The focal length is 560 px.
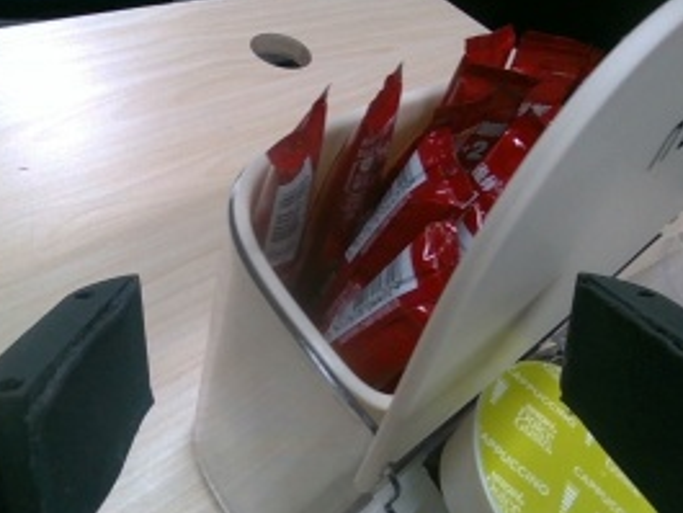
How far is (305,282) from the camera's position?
0.541 feet

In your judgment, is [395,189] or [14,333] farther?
[14,333]

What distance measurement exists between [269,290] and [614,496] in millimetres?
97

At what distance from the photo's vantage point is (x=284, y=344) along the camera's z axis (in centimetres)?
11.9

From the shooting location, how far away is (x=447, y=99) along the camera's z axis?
0.179 m

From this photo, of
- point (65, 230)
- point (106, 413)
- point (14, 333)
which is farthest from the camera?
point (65, 230)

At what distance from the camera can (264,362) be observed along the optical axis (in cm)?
13.2

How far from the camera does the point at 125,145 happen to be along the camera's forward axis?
0.321m

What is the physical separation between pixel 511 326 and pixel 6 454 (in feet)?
0.260

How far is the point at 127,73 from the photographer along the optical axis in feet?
1.195

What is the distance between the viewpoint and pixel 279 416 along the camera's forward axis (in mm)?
136

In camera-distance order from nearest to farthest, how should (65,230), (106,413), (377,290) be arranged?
(106,413) → (377,290) → (65,230)

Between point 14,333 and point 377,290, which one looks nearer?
point 377,290

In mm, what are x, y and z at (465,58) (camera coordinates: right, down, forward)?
(37, -59, 172)

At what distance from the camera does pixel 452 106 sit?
6.65 inches

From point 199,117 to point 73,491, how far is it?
0.318 metres

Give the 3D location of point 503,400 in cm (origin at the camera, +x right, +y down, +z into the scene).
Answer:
(3.9, 3.5, 13.8)

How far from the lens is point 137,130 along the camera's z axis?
1.088 feet

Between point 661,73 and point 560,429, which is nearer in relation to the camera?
point 661,73

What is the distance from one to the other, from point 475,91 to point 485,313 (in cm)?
9.9

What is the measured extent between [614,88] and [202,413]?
0.550 ft

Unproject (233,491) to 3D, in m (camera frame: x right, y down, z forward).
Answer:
(-0.038, 0.082, 0.190)

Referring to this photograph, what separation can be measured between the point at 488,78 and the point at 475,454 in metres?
0.109
